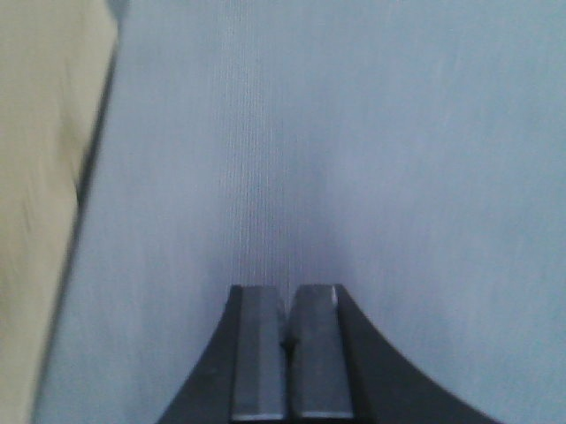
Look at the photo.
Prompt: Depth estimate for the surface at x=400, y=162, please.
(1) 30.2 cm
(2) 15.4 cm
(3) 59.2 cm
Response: 1

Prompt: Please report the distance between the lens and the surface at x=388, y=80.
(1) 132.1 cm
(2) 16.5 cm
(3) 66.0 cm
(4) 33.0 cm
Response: 4

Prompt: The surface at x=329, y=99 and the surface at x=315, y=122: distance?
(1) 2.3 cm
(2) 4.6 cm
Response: 1

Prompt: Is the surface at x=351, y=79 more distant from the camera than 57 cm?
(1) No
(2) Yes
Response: 1

